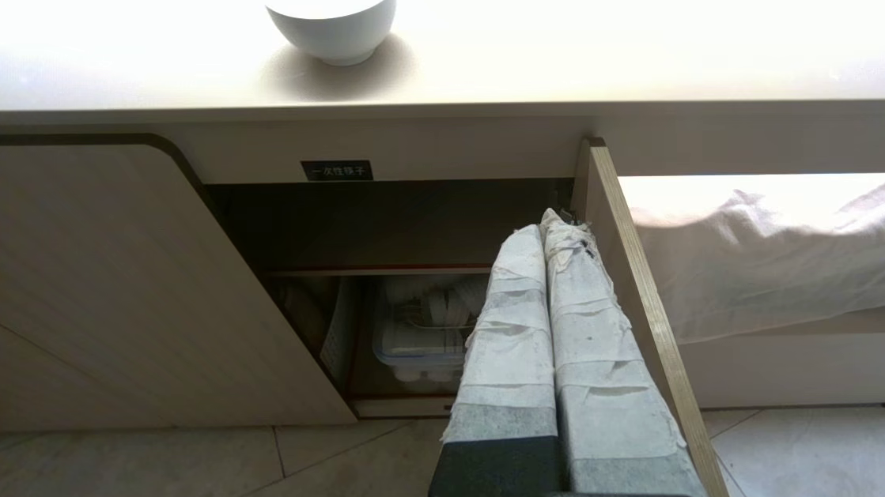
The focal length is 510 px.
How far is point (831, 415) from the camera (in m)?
1.24
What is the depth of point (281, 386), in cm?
96.1
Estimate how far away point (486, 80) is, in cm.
44.9
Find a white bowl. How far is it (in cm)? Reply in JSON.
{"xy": [312, 4], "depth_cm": 47.4}
